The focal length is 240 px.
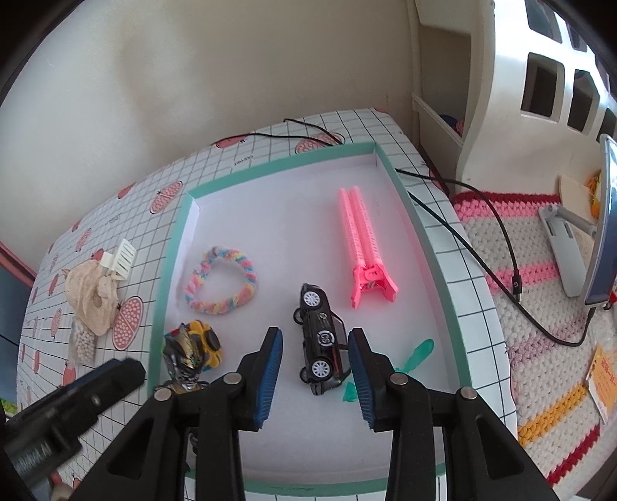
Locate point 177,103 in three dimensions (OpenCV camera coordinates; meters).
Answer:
(-0.276, -0.343, 0.331)

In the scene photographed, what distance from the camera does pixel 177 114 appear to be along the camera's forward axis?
35.2cm

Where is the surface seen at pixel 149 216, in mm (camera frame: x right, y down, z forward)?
(-263, -89, 307)

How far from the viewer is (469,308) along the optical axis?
15.6 cm

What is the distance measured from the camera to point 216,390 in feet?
0.229

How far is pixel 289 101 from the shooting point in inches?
14.63

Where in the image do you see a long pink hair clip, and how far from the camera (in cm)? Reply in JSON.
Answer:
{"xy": [362, 246], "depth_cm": 17.1}

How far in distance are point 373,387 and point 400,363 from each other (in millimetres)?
85

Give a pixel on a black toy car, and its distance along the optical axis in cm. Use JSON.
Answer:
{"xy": [322, 347], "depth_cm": 13.4}

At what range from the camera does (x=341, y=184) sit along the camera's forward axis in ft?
0.769

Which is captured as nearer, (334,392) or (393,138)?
(334,392)

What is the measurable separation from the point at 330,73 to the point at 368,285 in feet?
1.343

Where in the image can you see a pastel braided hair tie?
(219, 281)

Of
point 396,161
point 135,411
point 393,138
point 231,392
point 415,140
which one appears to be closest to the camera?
point 231,392

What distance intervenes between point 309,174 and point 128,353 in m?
0.290

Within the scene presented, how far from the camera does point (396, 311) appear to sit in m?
0.164

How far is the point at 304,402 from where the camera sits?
148mm

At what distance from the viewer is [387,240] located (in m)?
0.195

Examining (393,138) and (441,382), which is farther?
(393,138)

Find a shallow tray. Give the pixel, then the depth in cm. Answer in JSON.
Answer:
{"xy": [169, 265], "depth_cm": 20.3}

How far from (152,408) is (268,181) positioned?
24.8 cm
